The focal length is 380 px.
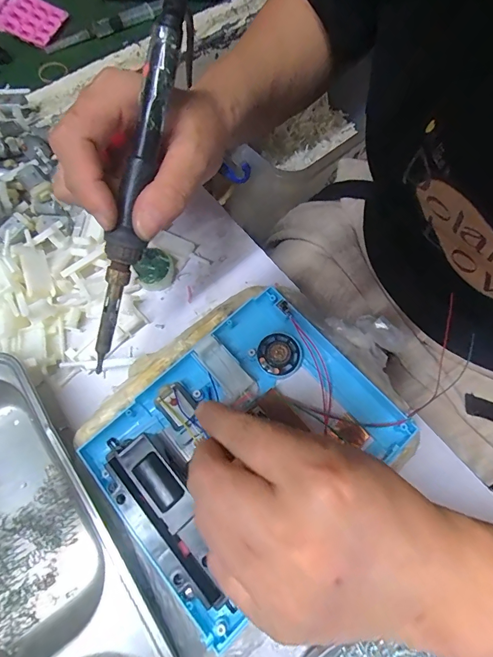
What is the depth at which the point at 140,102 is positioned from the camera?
0.181 meters

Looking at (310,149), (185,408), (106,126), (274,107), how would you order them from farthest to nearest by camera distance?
(310,149) > (274,107) > (185,408) > (106,126)

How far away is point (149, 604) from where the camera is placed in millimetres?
217

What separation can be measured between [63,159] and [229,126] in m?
0.118

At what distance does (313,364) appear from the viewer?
0.259 metres

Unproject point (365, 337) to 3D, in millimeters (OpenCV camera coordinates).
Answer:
(86, 6, 275)

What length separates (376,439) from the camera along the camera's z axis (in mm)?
247

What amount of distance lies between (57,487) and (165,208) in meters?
0.198

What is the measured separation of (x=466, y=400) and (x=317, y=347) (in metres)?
0.194

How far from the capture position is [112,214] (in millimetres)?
183

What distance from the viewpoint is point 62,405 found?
284 millimetres

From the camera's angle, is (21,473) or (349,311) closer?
(21,473)

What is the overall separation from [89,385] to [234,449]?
16.2 centimetres

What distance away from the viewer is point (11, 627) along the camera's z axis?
0.762 ft

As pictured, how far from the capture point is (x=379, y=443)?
0.808ft

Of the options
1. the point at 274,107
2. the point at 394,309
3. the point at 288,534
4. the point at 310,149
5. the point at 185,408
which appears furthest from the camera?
the point at 310,149

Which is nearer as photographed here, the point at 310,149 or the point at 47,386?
the point at 47,386

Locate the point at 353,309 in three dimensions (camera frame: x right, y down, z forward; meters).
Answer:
(0.106, -0.019, 0.377)

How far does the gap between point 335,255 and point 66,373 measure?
0.870 ft

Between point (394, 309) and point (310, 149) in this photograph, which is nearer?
point (394, 309)

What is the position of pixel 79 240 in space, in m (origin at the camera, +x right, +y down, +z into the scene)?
(-0.135, -0.072, 0.302)

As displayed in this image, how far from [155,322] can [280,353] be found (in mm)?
109

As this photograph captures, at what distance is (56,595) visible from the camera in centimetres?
23.9
